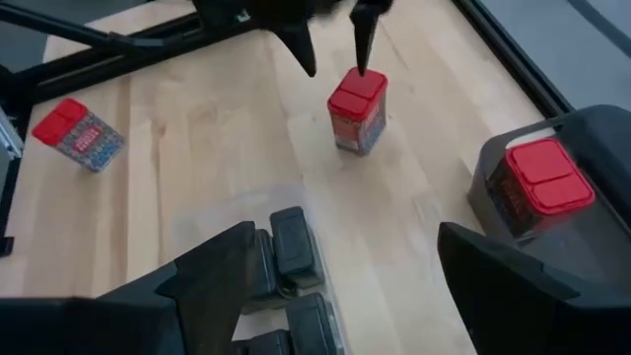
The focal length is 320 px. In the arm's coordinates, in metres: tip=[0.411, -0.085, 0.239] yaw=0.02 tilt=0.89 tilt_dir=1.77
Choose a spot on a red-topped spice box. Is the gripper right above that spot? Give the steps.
Red-topped spice box: pixel (358, 98)
Going straight down, the gripper lands at: (381, 315)
Gap right in the image ~ -0.002 m
Gap up in the image ~ 0.202 m
Image right, in the arm's axes = (cos(yaw), sin(yaw)) = (cos(0.02), sin(0.02)) = (1.000, 0.020)
Image up, in the arm's axes = (-sin(yaw), cos(yaw)) = (-0.020, 1.000)
Move = gap right * image right + gap up * image up = -0.002 * (1.000, 0.020) + 0.202 * (-0.020, 1.000) = (-0.006, 0.202) m
Goal = tip + move = (0.411, -0.085) + (-0.006, 0.202) = (0.405, 0.117) m
Distance to move = sqrt((-0.006)**2 + 0.202**2) = 0.202 m
Lined up (within 0.02 m)? 0.202 >= 0.02, so no
